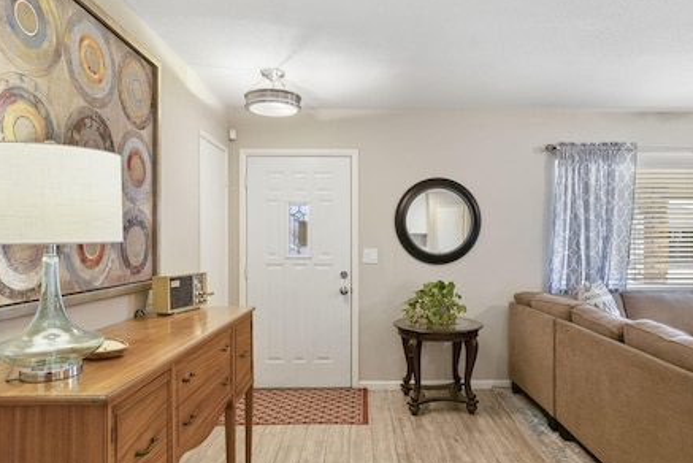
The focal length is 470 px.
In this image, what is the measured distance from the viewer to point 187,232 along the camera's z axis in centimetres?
302

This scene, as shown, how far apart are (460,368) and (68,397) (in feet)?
10.9

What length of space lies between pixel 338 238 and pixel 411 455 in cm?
189

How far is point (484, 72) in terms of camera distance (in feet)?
10.2

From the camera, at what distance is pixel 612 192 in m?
3.81

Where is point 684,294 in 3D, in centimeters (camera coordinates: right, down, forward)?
(272, 51, 362)

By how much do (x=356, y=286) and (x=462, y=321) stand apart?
3.08ft

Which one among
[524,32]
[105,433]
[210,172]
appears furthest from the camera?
[210,172]

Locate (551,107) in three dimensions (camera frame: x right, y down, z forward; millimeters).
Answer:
(1707, -1028, 3854)

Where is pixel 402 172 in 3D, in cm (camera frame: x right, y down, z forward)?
(48, -50, 401)

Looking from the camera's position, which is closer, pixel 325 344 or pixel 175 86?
pixel 175 86

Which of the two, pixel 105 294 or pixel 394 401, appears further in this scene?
pixel 394 401

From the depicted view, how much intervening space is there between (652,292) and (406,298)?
1978 millimetres

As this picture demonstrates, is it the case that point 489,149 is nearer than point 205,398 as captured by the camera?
No

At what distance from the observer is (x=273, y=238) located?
403 cm

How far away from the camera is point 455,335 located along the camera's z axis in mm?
3246

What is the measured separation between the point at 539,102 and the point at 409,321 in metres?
2.04

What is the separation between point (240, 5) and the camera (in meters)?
2.34

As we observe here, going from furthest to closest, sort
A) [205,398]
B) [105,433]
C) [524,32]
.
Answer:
[524,32] > [205,398] > [105,433]

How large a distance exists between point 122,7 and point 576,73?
273cm

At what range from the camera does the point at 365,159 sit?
402cm

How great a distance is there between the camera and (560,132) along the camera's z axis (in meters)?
3.97

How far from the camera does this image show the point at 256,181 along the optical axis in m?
4.04
